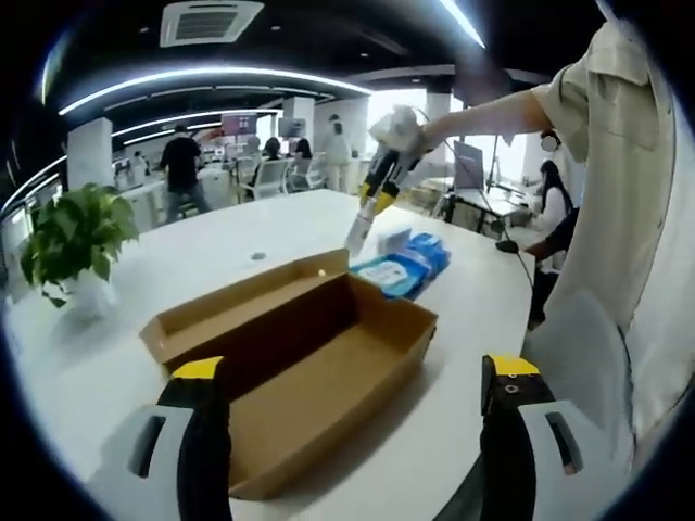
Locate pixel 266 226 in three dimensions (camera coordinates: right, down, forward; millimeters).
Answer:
(-311, -112, 750)

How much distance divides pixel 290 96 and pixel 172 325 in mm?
6675

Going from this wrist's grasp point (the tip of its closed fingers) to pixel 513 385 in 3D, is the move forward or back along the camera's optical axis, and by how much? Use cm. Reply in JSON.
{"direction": "back", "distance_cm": 5.7}

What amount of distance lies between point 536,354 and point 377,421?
29.2cm

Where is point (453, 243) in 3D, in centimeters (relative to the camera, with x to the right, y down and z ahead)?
(31.9, -4.9, 70.4)

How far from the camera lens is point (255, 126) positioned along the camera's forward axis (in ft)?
9.201

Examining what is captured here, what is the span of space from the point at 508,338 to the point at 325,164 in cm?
369.5

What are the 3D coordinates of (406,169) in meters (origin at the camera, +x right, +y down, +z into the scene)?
(0.088, -0.155, 0.373)

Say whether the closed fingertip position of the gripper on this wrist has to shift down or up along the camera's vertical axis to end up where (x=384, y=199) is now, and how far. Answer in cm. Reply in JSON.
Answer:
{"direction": "up", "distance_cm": 15.7}

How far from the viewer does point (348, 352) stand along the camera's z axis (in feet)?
1.030

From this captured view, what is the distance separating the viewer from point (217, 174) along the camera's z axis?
2.455 meters

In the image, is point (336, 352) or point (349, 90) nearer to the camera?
point (336, 352)

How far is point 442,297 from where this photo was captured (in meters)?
0.445

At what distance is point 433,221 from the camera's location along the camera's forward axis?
2.922 feet

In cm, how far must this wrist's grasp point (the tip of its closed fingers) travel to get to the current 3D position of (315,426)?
16.6

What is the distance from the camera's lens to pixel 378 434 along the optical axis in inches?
7.96

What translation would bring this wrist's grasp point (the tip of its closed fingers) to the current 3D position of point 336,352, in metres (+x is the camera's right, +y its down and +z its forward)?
(-0.026, 0.085, 0.187)

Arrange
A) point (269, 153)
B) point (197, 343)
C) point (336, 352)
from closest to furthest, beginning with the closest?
1. point (197, 343)
2. point (336, 352)
3. point (269, 153)

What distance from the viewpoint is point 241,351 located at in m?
0.235

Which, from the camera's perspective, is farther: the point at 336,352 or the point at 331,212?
the point at 331,212

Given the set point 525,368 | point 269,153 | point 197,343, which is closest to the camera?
point 525,368

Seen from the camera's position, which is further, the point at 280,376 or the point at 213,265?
the point at 213,265

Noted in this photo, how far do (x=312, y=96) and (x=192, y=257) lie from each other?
659.7 cm

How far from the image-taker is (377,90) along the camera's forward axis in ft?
15.258

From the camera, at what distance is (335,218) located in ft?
2.774

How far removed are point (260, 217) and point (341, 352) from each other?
69.4cm

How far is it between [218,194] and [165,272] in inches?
103.88
